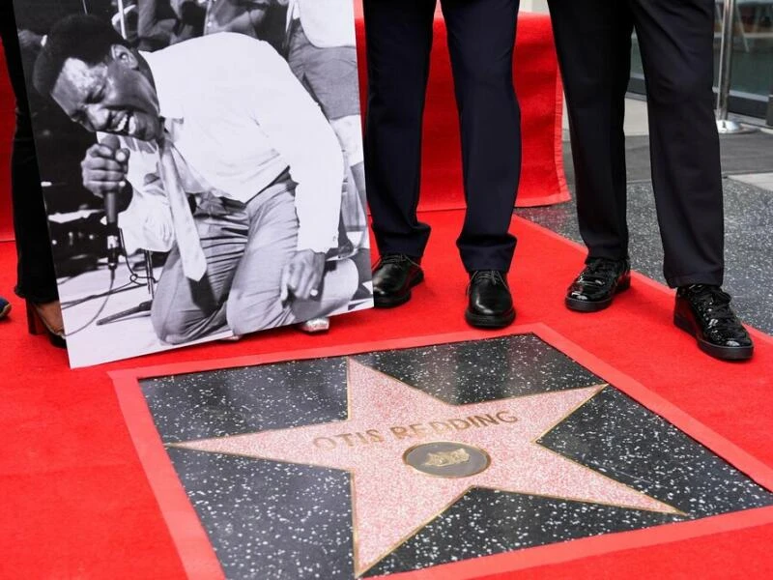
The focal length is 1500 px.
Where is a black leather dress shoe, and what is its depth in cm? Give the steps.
Position in the image: (712, 322)
Opposite edges: (679, 288), (746, 359)
Apparent size = sqrt((746 - 679)^2 + (359 - 288)^2) = 98 px
Physical size ≈ 22.0 cm
Depth = focal length * physical size / apparent size = 1500 * 22.0 / 98 = 336.7 cm
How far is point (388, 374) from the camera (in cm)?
327.6
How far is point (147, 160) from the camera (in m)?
3.321
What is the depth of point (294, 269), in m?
3.517
